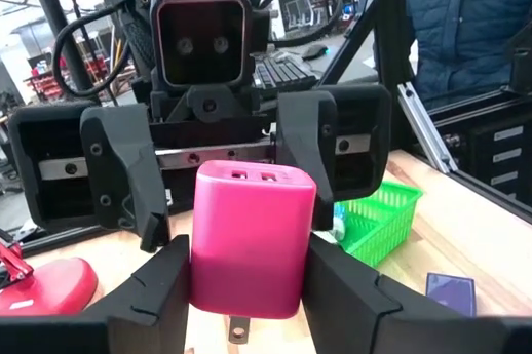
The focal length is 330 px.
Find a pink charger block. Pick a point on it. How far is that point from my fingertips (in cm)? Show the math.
Where the fingertips would meet: at (247, 245), depth ≈ 11.0 cm
Pink charger block: at (252, 238), depth ≈ 8.8 cm
Ahead = object depth - fingertip depth = 8.8 - 11.0 = -2.2 cm
Right of the fingertips ≈ -0.1 cm
Down from the fingertips ≈ -0.6 cm
Total distance = sqrt(ahead^2 + right^2 + down^2) = sqrt((-2.2)^2 + (-0.1)^2 + (-0.6)^2) = 2.3 cm
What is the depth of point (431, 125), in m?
0.48
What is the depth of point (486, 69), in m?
0.97
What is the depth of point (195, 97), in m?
0.16
